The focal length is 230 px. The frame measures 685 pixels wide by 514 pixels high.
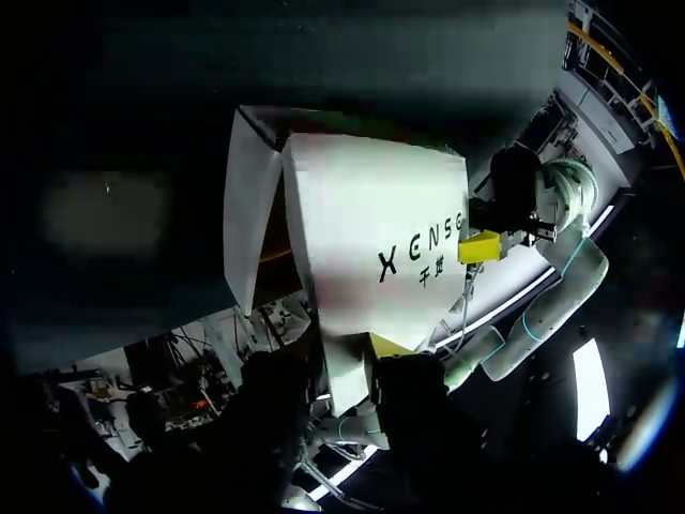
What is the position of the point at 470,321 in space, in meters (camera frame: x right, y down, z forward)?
(3.038, 1.689, 4.670)

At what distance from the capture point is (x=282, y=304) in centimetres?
263.2

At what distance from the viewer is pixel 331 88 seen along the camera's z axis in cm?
9.9

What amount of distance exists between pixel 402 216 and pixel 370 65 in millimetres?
92

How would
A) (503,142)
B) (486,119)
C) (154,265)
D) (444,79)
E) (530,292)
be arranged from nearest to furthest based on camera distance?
1. (154,265)
2. (444,79)
3. (486,119)
4. (503,142)
5. (530,292)

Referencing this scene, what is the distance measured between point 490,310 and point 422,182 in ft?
18.019

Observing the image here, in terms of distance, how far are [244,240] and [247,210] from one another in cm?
1.9

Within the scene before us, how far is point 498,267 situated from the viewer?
153.51 inches

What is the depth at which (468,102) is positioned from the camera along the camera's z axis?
0.180m

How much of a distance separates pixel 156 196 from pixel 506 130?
0.566 m

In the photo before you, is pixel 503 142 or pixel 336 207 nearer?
pixel 336 207

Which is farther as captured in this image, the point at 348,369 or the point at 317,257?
the point at 348,369

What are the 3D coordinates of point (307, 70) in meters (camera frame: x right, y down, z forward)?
(-0.018, -0.087, 0.082)

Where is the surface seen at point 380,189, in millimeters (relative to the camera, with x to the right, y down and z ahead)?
(17, -30, 105)

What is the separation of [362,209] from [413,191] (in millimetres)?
47

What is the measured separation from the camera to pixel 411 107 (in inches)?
5.80

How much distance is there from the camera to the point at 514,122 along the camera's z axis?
328 millimetres

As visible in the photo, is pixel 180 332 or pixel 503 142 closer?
pixel 503 142

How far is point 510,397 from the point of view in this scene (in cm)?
229.8

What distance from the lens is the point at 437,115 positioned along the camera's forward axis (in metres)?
0.175

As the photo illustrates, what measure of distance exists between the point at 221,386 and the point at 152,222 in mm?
1405

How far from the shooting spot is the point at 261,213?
0.093m

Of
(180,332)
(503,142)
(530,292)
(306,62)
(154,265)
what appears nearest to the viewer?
(306,62)
